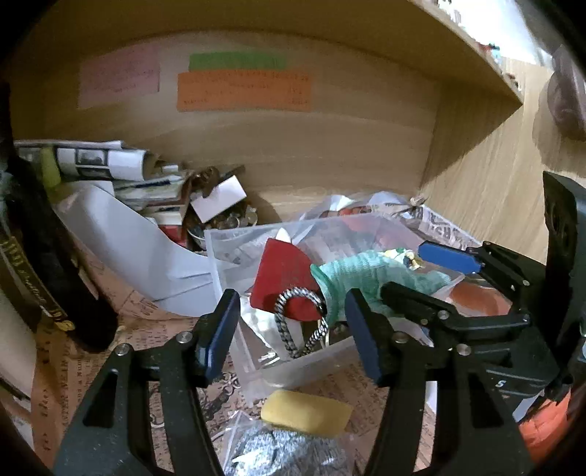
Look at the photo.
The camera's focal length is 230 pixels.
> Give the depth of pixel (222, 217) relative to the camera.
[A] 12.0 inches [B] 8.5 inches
[A] 12.0 inches
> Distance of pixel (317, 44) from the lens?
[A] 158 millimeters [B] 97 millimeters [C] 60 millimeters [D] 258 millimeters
[D] 258 millimeters
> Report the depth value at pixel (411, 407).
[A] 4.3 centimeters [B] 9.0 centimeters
[A] 4.3 centimeters
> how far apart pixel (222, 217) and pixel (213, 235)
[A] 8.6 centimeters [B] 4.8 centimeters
[A] 8.6 centimeters
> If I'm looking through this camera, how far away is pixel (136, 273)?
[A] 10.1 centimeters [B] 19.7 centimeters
[B] 19.7 centimeters
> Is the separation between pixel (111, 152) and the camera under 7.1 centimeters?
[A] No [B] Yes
[A] No
